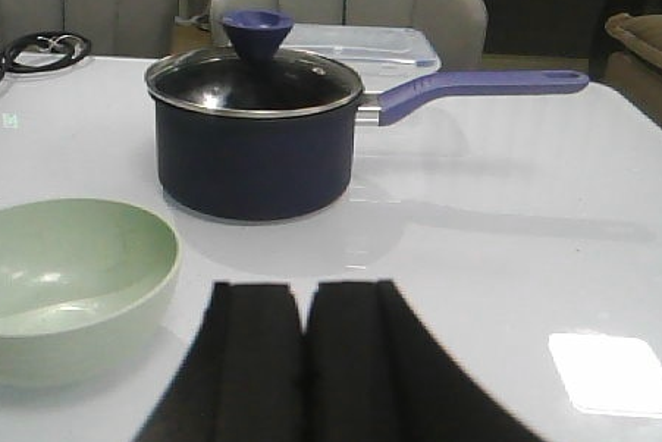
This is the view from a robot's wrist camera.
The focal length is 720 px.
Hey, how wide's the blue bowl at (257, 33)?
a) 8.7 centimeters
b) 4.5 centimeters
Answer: b)
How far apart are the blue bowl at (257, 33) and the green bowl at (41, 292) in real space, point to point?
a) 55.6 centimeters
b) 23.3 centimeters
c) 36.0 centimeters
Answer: b)
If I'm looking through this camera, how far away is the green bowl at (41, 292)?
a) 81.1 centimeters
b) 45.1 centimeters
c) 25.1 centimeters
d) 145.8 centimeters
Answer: b)
